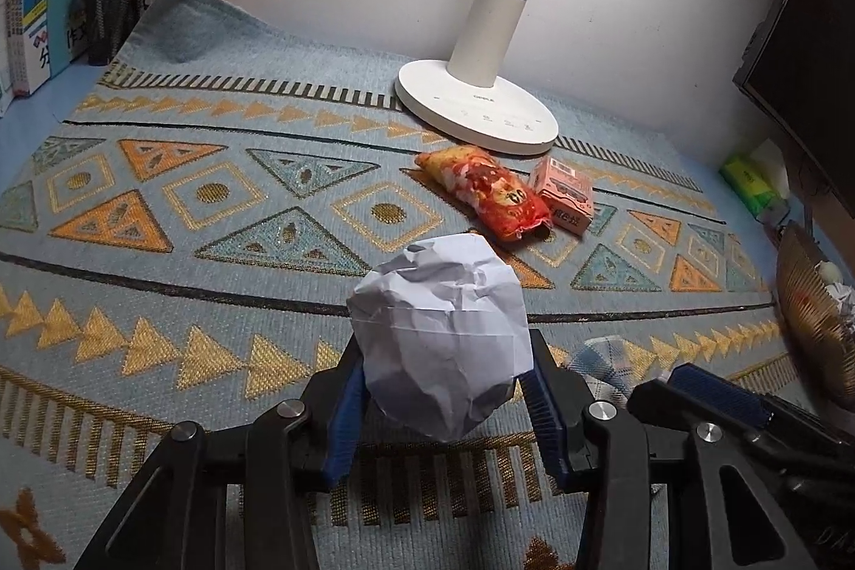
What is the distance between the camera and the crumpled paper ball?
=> The crumpled paper ball sits about 8.8 centimeters away.
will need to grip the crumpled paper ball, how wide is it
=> 4.5 centimeters, roughly.
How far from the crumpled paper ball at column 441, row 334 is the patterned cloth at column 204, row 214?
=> About 14.5 centimeters apart.
